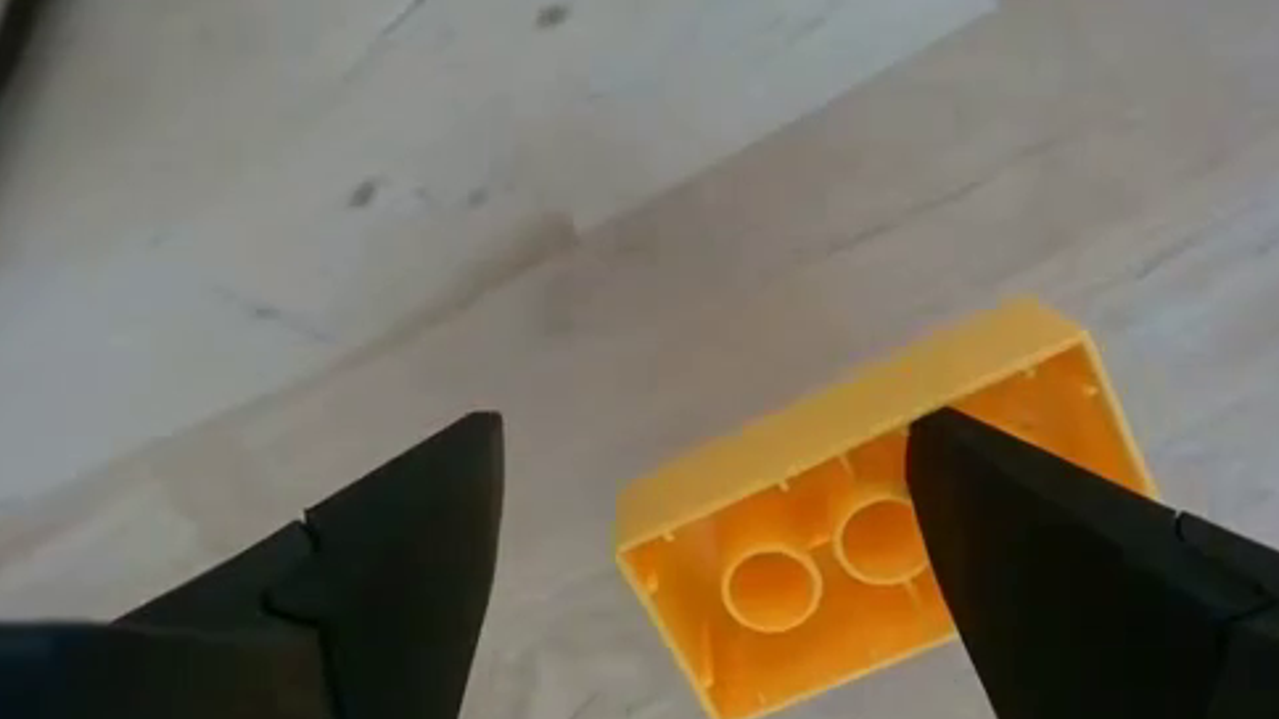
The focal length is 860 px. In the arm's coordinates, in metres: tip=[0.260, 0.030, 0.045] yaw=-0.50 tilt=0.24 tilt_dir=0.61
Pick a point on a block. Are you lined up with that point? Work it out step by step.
Block: at (894, 516)
Going straight down, the gripper lands at: (646, 347)
Gap right in the picture ≈ 0.025 m
Gap up in the picture ≈ -0.010 m
Picture right, in the arm's axes = (cos(yaw), sin(yaw)) = (cos(-0.50), sin(-0.50)) = (0.878, -0.479)
Picture up, in the arm's axes = (-sin(yaw), cos(yaw)) = (0.479, 0.878)
Move = gap right × picture right + gap up × picture up = 0.025 × (0.878, -0.479) + (-0.010) × (0.479, 0.878) = (0.017, -0.021) m
Goal = tip + move = (0.260, 0.030) + (0.017, -0.021) = (0.277, 0.009) m
Distance to move = √(0.017² + (-0.021)²) = 0.027 m
Lined up (within 0.02 m)? 0.027 ≥ 0.02, so no
